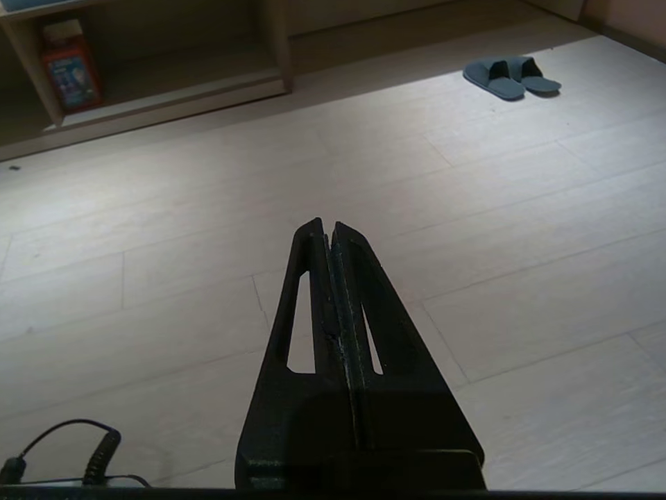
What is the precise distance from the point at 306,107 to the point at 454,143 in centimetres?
52.9

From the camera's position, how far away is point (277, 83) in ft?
5.297

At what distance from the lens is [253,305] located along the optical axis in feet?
3.124

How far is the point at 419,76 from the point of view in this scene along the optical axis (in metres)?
1.665

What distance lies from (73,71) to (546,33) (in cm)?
177.9

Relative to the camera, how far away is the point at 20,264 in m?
1.080

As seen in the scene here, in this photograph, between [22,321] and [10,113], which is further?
[10,113]

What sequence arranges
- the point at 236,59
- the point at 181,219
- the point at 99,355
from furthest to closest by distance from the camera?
the point at 236,59 > the point at 181,219 > the point at 99,355

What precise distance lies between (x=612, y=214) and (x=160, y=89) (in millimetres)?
1451

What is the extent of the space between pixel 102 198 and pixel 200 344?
65.0cm

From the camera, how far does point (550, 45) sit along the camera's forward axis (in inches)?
69.58

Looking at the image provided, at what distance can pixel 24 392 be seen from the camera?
825 millimetres

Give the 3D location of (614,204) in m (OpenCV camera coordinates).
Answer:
(0.664, -0.108, 1.118)

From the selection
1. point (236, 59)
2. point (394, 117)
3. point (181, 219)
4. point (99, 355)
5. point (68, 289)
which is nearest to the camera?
point (99, 355)

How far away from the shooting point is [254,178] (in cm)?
128.7

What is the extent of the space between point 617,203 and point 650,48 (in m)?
0.860

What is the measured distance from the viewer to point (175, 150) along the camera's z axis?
142.5 centimetres

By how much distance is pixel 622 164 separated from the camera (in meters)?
1.226

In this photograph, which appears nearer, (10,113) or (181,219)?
(181,219)

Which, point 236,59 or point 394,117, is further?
point 236,59

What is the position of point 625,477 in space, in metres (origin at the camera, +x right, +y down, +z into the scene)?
(0.419, 0.327, 0.678)

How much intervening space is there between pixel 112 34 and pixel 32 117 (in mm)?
492

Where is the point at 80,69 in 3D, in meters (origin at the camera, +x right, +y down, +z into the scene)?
(-0.857, -0.612, 1.451)
